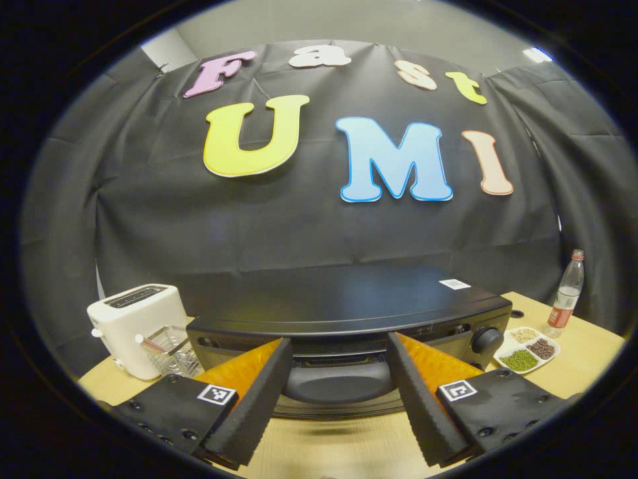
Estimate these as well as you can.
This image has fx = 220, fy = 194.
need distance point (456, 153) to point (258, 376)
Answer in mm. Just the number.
825
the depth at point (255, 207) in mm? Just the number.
539
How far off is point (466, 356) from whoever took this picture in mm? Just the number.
163
